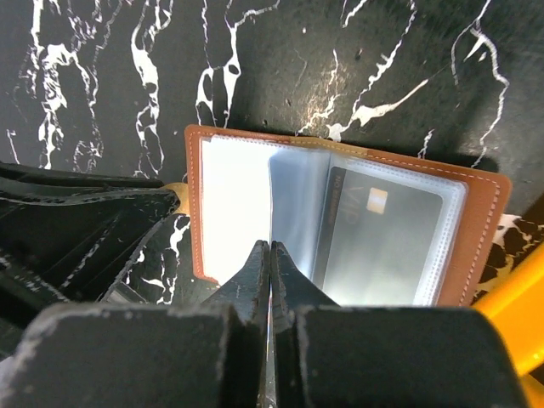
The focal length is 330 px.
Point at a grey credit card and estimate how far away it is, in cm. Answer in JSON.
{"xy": [378, 224], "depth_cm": 16.2}
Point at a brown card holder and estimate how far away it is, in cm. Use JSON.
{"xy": [488, 195], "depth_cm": 14.2}
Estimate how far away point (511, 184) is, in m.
0.14
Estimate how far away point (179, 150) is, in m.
0.21
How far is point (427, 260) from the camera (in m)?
0.15
